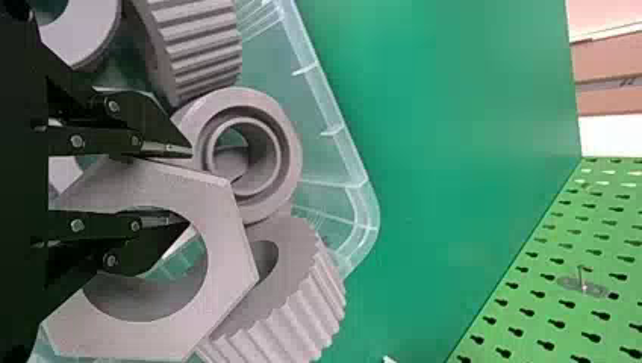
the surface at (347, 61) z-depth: 17 inches
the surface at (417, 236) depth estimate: 21 inches
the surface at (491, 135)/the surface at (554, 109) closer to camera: the surface at (491, 135)
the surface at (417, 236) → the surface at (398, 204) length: 3 inches
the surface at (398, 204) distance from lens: 20 inches
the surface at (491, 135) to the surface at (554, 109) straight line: 12 inches
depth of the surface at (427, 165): 21 inches
